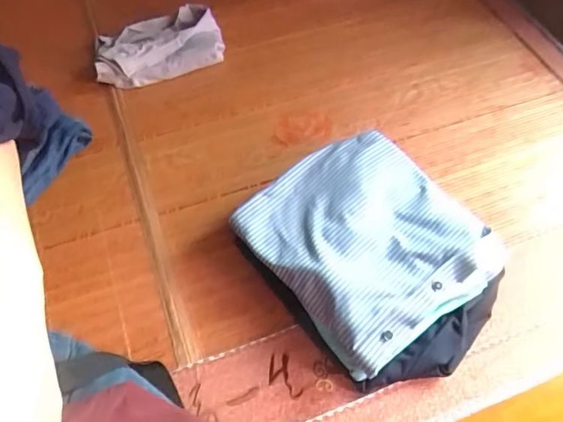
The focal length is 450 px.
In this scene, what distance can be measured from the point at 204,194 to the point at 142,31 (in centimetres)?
34.6

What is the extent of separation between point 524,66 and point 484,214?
0.288m

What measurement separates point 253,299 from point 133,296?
0.148 meters

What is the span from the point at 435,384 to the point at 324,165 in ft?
0.922

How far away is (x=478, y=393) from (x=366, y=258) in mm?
189

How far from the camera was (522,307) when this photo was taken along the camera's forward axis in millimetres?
539

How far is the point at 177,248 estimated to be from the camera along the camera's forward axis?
0.586 meters

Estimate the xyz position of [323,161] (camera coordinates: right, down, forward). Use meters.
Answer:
(0.053, -0.061, 0.569)

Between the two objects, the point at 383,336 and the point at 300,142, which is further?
the point at 300,142

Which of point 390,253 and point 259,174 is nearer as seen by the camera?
point 390,253

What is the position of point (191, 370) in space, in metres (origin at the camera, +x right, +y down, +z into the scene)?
(-0.103, 0.182, 0.515)

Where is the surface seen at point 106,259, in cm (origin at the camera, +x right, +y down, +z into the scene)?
(-22.6, 6.2, 58.2)

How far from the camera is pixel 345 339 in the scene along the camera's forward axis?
475mm

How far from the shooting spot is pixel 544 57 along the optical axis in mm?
745

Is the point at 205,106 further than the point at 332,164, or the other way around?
the point at 205,106

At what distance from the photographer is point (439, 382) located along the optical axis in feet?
1.649

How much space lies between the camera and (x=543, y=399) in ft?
1.633

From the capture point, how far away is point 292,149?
0.675 meters

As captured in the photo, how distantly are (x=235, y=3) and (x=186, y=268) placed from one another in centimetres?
53.5

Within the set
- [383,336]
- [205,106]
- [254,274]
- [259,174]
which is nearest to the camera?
[383,336]

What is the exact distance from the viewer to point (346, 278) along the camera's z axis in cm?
49.0

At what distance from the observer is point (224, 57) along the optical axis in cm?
77.5

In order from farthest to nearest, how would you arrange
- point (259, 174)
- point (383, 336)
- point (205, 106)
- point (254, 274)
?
point (205, 106) → point (259, 174) → point (254, 274) → point (383, 336)
